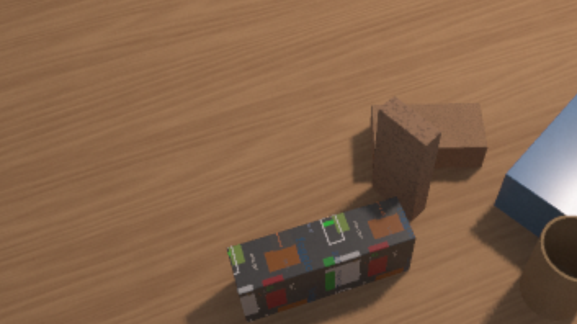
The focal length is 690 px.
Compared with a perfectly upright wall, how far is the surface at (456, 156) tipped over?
1 degree

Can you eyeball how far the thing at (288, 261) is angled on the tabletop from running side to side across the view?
17 degrees

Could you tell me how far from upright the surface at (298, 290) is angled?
0 degrees

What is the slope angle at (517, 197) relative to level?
90 degrees

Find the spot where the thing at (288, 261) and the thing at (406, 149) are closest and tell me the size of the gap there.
2.6 centimeters

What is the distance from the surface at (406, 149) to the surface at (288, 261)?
17.8 centimeters

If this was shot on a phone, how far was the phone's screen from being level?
32 degrees

